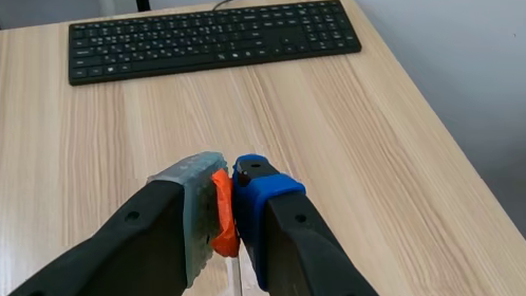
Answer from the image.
From the camera, how far is the black keyboard seen at (118, 50) (mm)? A rough figure will do. Tell me briefly.
Answer: Depth: 570 millimeters.
How long is the black keyboard seen at (118, 50) please (mm)? A rough figure will do. Tell me briefly.
Answer: Around 410 millimeters long.
